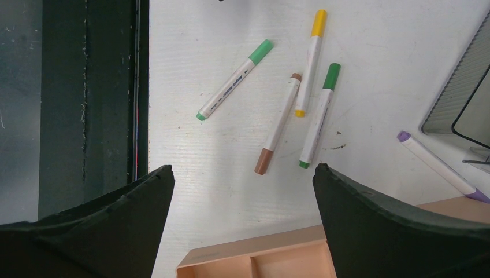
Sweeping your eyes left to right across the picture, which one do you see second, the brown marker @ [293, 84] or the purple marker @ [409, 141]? the purple marker
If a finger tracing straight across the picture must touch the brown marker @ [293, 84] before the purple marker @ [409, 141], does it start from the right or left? left
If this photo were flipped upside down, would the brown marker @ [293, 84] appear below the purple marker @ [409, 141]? yes
